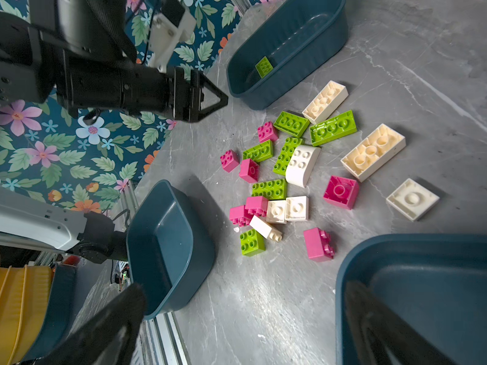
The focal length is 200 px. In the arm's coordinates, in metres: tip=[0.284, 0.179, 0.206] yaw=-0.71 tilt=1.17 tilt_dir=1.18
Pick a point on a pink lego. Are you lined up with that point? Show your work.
Pink lego: at (342, 190)
Spot straight below the gripper: (346, 308)
Offset right in the image ≈ 0.032 m
Offset up in the image ≈ 0.121 m
Image right, in the arm's axes = (cos(yaw), sin(yaw)) = (cos(-0.71), sin(-0.71)) = (0.758, -0.652)
Image up, in the arm's axes = (-sin(yaw), cos(yaw)) = (0.652, 0.758)
Move = offset right × image right + offset up × image up = 0.032 × (0.758, -0.652) + 0.121 × (0.652, 0.758) = (0.103, 0.071) m
Goal = tip + move = (0.284, 0.179) + (0.103, 0.071) = (0.387, 0.250) m
Length of the move = √(0.103² + 0.071²) = 0.125 m
Lined up (within 0.02 m)? 0.125 ≥ 0.02, so no
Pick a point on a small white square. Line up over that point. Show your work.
Small white square: at (411, 198)
Spot straight below the gripper: (346, 308)
Offset right in the image ≈ 0.094 m
Offset up in the image ≈ 0.089 m
Image right, in the arm's axes = (cos(yaw), sin(yaw)) = (cos(-0.71), sin(-0.71)) = (0.758, -0.652)
Image up, in the arm's axes = (-sin(yaw), cos(yaw)) = (0.652, 0.758)
Move = offset right × image right + offset up × image up = 0.094 × (0.758, -0.652) + 0.089 × (0.652, 0.758) = (0.129, 0.006) m
Goal = tip + move = (0.284, 0.179) + (0.129, 0.006) = (0.413, 0.185) m
Length of the move = √(0.129² + 0.006²) = 0.129 m
Lined up already (within 0.02 m)? 0.129 ≥ 0.02, so no
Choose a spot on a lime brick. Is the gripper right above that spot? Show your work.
Lime brick: at (336, 127)
Spot straight below the gripper: (346, 308)
Offset right in the image ≈ 0.049 m, after correcting for the viewing angle (in raw pixels, the point is left of the landing spot)
Offset up in the image ≈ 0.214 m
Image right, in the arm's axes = (cos(yaw), sin(yaw)) = (cos(-0.71), sin(-0.71)) = (0.758, -0.652)
Image up, in the arm's axes = (-sin(yaw), cos(yaw)) = (0.652, 0.758)
Move = offset right × image right + offset up × image up = 0.049 × (0.758, -0.652) + 0.214 × (0.652, 0.758) = (0.177, 0.130) m
Goal = tip + move = (0.284, 0.179) + (0.177, 0.130) = (0.461, 0.309) m
Length of the move = √(0.177² + 0.130²) = 0.220 m
Lined up (within 0.02 m)? 0.220 ≥ 0.02, so no
